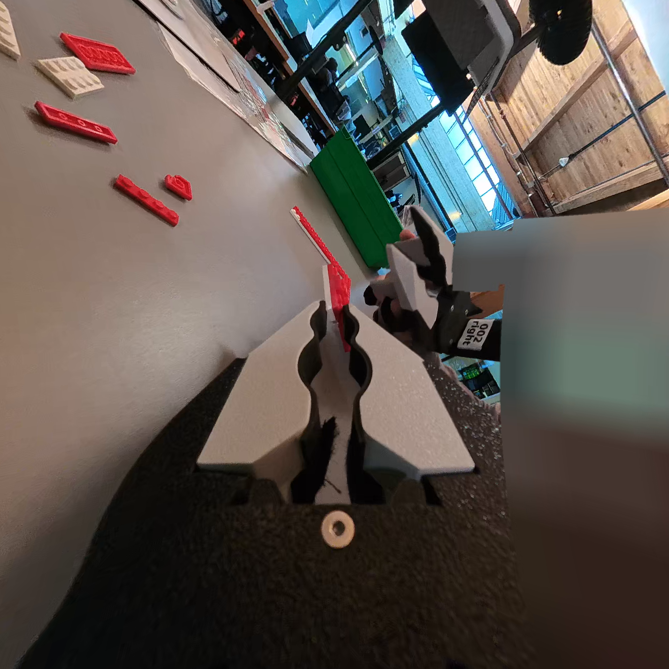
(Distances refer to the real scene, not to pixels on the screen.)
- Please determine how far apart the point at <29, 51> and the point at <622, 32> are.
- about 437.8 cm
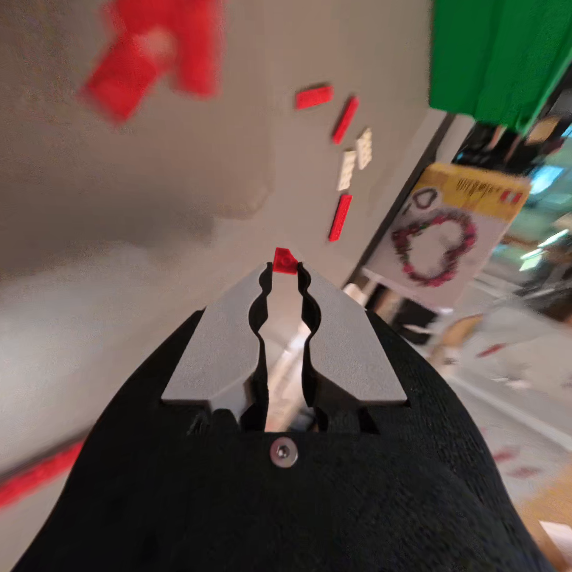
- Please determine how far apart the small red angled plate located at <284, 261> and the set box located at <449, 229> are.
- about 32.2 cm
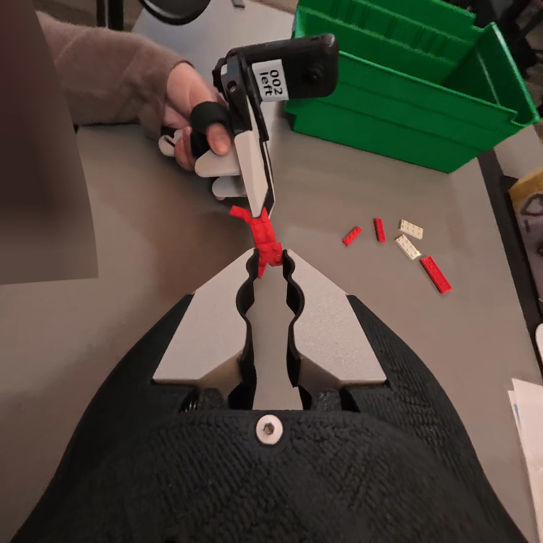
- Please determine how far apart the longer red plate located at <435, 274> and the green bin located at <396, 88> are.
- about 21.8 cm
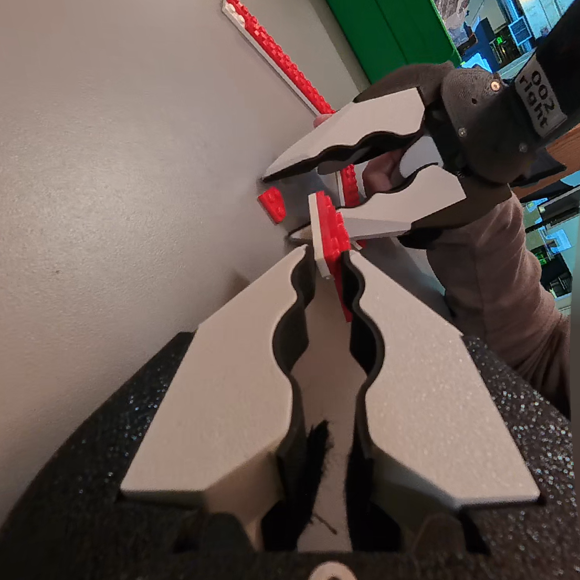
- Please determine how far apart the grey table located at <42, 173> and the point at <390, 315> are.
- about 10.5 cm
